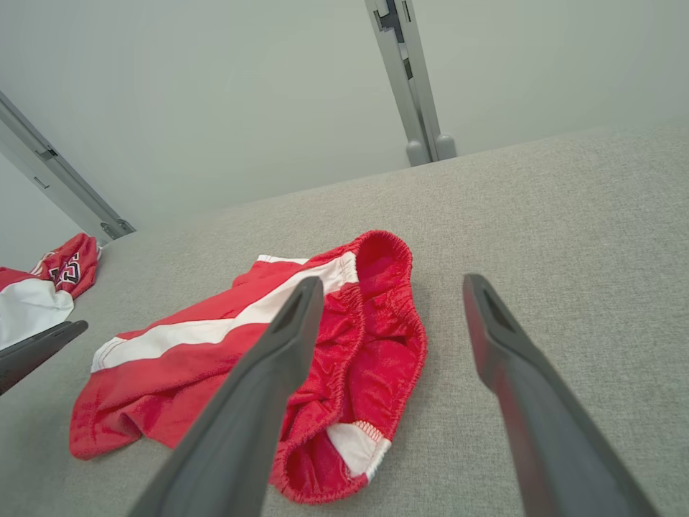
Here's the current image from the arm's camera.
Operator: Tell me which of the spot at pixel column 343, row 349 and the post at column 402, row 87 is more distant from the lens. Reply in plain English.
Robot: Comparing how far the spot at pixel column 343, row 349 and the post at column 402, row 87 are from the camera, the farther is the post at column 402, row 87.
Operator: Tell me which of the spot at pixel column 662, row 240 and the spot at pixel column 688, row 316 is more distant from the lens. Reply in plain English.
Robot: Comparing how far the spot at pixel column 662, row 240 and the spot at pixel column 688, row 316 are from the camera, the farther is the spot at pixel column 662, row 240.
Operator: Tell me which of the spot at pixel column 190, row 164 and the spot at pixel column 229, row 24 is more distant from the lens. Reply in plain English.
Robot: Comparing how far the spot at pixel column 190, row 164 and the spot at pixel column 229, row 24 are from the camera, the farther is the spot at pixel column 190, row 164.
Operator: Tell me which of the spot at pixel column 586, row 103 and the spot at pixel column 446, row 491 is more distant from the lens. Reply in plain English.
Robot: Comparing how far the spot at pixel column 586, row 103 and the spot at pixel column 446, row 491 are from the camera, the farther is the spot at pixel column 586, row 103.
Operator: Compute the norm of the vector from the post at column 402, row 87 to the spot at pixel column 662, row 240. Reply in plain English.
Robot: Taking depth into account, the post at column 402, row 87 and the spot at pixel column 662, row 240 are 0.604 meters apart.
